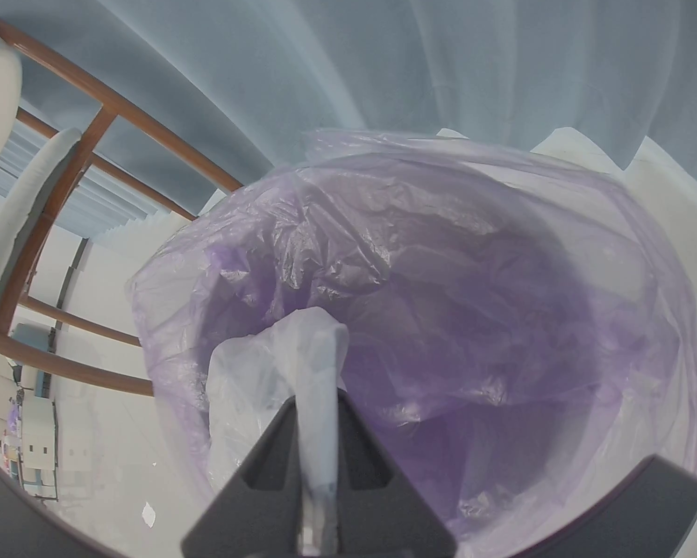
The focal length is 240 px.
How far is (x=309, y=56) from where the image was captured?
0.214 metres

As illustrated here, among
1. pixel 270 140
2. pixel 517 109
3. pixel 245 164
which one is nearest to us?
pixel 517 109

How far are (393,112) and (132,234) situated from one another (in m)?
1.311

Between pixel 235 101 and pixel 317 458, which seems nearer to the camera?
pixel 317 458

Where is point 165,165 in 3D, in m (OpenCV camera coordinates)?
(-0.463, -0.291, 0.473)

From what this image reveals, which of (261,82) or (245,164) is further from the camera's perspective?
(245,164)

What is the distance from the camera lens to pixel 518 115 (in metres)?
0.226

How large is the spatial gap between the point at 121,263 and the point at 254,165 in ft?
3.302

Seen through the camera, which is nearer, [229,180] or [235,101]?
[235,101]

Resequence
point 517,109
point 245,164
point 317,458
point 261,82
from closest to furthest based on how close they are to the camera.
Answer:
point 317,458 → point 517,109 → point 261,82 → point 245,164

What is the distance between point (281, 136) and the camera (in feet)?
1.201

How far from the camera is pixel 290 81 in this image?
0.299 metres

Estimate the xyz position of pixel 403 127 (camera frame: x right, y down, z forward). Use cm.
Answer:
(8.8, -22.6, 32.5)

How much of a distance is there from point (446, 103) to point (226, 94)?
335 millimetres

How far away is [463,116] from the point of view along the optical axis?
30.5cm

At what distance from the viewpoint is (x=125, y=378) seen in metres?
0.261

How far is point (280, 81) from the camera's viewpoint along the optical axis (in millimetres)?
292

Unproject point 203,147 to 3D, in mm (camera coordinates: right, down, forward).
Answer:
(-299, -277, 409)

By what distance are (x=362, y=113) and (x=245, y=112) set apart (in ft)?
0.601

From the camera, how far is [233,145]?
44.4cm

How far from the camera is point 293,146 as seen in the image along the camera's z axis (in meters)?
0.392

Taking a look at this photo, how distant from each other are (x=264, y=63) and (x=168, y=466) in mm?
872

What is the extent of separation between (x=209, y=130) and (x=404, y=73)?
0.384 m
